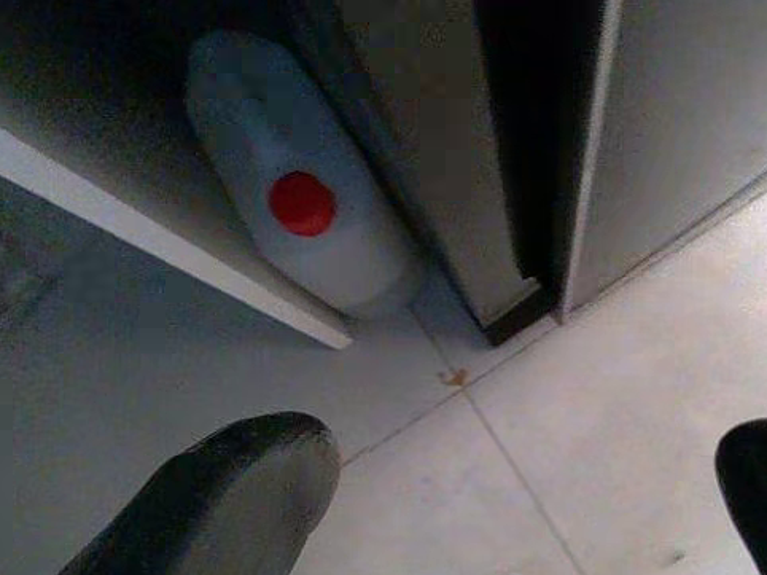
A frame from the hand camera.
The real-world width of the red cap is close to 4.6 centimetres.
